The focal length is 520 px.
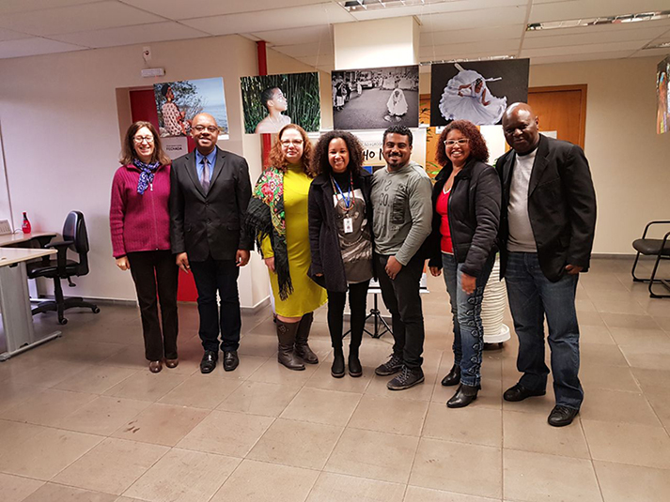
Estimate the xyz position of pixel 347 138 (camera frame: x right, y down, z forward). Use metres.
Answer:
(0.07, -0.65, 3.00)

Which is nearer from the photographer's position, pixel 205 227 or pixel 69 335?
pixel 205 227

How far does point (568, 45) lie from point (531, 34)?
88 cm

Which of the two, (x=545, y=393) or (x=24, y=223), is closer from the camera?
(x=545, y=393)

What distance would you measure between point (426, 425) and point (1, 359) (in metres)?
3.14

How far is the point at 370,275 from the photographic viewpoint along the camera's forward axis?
3.13 meters

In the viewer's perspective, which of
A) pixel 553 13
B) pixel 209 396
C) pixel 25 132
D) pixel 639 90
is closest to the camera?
pixel 209 396

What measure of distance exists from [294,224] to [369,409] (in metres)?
1.20

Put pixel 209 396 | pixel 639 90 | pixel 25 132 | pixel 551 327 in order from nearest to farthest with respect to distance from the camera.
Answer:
pixel 551 327
pixel 209 396
pixel 25 132
pixel 639 90

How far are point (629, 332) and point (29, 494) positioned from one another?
4061 mm

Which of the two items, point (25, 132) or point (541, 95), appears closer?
point (25, 132)

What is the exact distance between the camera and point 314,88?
3867mm

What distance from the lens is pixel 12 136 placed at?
5246 mm

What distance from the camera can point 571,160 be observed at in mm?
2445

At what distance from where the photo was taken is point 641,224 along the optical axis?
22.0 ft

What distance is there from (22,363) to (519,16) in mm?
4621

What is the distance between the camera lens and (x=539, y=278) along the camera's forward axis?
2629mm

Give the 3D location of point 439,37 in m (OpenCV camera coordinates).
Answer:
(0.96, -1.97, 4.79)

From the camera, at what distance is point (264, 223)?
3.26 metres

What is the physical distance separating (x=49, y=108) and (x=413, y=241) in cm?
412

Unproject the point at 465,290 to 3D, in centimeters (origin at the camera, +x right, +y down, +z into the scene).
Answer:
(68, 20, 271)

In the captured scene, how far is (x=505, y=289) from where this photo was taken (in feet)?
13.0

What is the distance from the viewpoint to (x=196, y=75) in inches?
180
